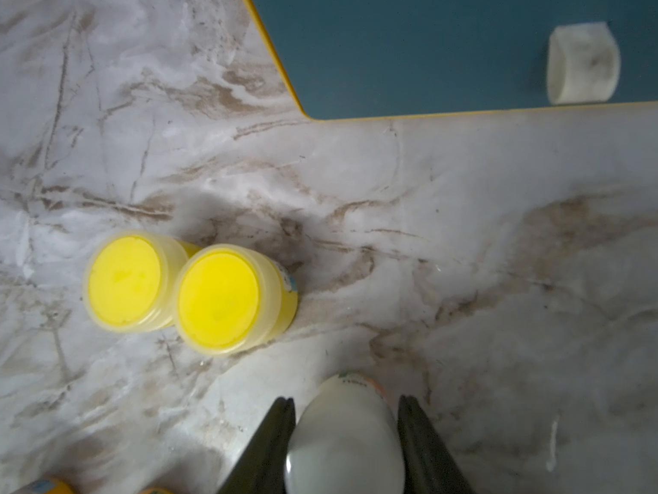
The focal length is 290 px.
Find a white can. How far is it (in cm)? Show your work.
Location: (345, 461)
Edges: (290, 439), (398, 439)
Size in pixels = 398 - 290 = 108 px
Physical size ≈ 2.8 cm
Distance = focal length × physical size / size in pixels = 290 × 2.8 / 108 = 7.5 cm
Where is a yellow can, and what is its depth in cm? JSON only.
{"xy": [237, 293], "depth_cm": 9.2}
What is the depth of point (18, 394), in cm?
13.4
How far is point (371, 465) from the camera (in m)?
0.070
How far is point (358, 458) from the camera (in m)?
0.070
